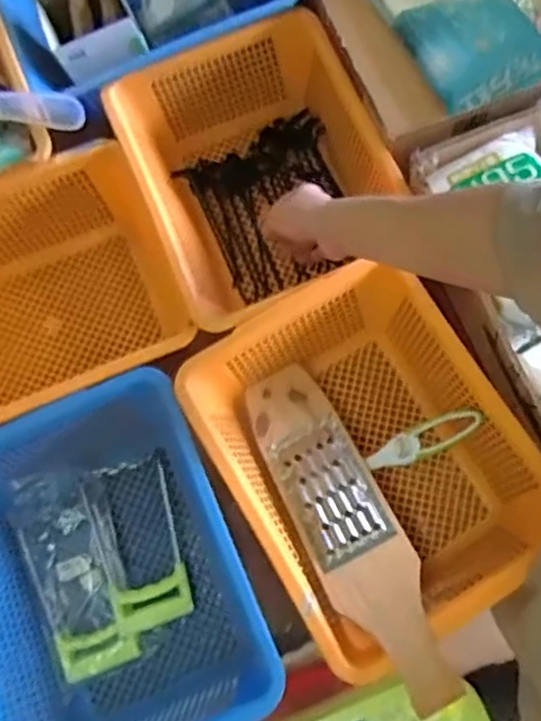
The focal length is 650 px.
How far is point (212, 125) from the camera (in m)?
0.760
